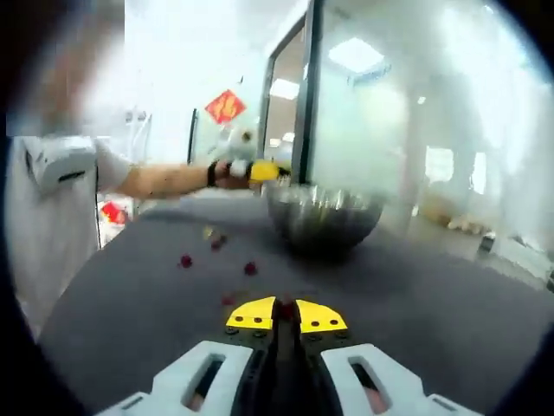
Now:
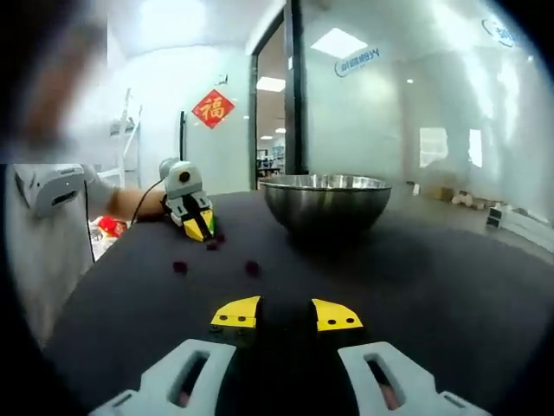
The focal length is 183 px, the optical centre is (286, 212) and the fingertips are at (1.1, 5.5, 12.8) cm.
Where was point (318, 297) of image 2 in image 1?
[302, 298]
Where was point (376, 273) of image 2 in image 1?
[363, 284]
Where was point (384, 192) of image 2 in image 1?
[376, 211]
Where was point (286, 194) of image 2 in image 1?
[287, 202]
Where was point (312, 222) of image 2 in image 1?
[308, 231]
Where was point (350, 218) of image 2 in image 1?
[343, 231]
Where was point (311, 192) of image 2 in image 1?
[310, 203]
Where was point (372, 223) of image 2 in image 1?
[364, 237]
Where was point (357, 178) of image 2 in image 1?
[353, 195]
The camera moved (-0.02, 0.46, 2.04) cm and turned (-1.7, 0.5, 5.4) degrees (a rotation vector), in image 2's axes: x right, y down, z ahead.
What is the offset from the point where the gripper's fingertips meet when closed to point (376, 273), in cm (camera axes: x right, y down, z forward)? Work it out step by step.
Same point in image 1: (363, 284)
Lens distortion: large, but it mostly cancels out here
Without the rotation = (363, 284) rotated by (1.7, -0.5, -5.4) degrees = (366, 270)
Disparity in x = 366 - 376 = -10 px
Pixels from centre = 366 - 286 = 80 px
Depth = (focal length * move right - pixels from centre * move ahead) / disparity = (183 * (-0.02) - 80 * 2.04) / (-10) = (-3.66 - 163.2) / (-10) = -166.86 / (-10) = 16.7 cm
Right of the camera ~ 9.4 cm
Down from the camera ~ 6.3 cm
From the fingertips = (right, down, depth) - fingertips = (9.4, 6.3, 16.7) - (1.1, 5.5, 12.8) = (8.3, 0.8, 3.9) cm
If I closed now, would that point be between the fingertips? no
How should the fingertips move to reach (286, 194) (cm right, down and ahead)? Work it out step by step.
Same point in image 1: (287, 202)
Lens distortion: small
Without the rotation = (287, 202) rotated by (1.7, -0.5, -5.4) degrees = (284, 197)
Disparity in y = 197 - 194 = 3 px, too small to triangulate
Depth ~ 20.3 cm
Right of the camera = (x - centre x) * depth / focal length = (286 - 286) * 20.3 / 183 = 0.0 cm
Down from the camera = (y - centre y) * depth / focal length = (194 - 212) * 20.3 / 183 = -2.0 cm
From the fingertips = (right, down, depth) - fingertips = (0.0, -2.0, 20.3) - (1.1, 5.5, 12.8) = (-1.1, -7.5, 7.5) cm
If I closed now, would that point be between the fingertips? no
